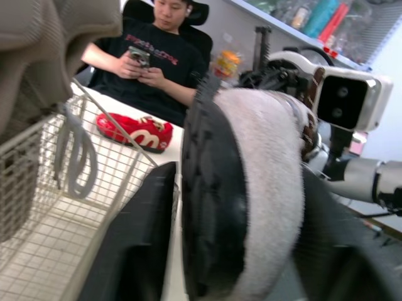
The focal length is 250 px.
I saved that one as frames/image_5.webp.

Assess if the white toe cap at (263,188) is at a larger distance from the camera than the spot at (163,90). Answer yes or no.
no
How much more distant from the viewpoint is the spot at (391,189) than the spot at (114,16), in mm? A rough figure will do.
The extra depth of the spot at (391,189) over the spot at (114,16) is 149 millimetres.
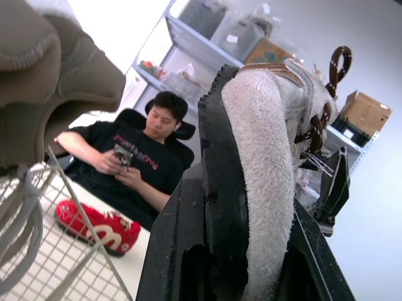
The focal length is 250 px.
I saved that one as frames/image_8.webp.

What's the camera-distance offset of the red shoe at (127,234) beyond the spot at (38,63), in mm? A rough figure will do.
Relative to the spot at (38,63), the red shoe at (127,234) is further back by 385 millimetres.
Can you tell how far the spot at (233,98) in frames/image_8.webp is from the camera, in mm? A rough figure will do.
From the look of it, the spot at (233,98) in frames/image_8.webp is 75 millimetres from the camera.
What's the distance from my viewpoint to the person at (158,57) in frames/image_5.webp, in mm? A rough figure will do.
The depth of the person at (158,57) in frames/image_5.webp is 1088 millimetres.
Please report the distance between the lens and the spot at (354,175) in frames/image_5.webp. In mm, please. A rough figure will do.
The z-distance from the camera to the spot at (354,175) in frames/image_5.webp is 357 millimetres.
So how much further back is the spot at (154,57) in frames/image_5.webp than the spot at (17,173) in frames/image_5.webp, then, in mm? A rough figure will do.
The front-to-back separation from the spot at (17,173) in frames/image_5.webp back to the spot at (154,57) in frames/image_5.webp is 897 millimetres.
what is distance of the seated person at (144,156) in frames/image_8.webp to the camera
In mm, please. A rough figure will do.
From where the picture was taken, the seated person at (144,156) in frames/image_8.webp is about 1147 millimetres away.
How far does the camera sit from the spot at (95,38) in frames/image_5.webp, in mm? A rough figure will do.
From the look of it, the spot at (95,38) in frames/image_5.webp is 170 millimetres from the camera.
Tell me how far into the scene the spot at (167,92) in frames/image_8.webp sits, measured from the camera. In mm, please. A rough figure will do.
The range from the camera to the spot at (167,92) in frames/image_8.webp is 1230 millimetres.
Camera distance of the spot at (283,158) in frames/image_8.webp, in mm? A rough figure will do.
The spot at (283,158) in frames/image_8.webp sits 61 millimetres from the camera.
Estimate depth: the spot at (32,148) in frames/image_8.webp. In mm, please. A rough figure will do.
The camera sees the spot at (32,148) in frames/image_8.webp at a depth of 148 millimetres.
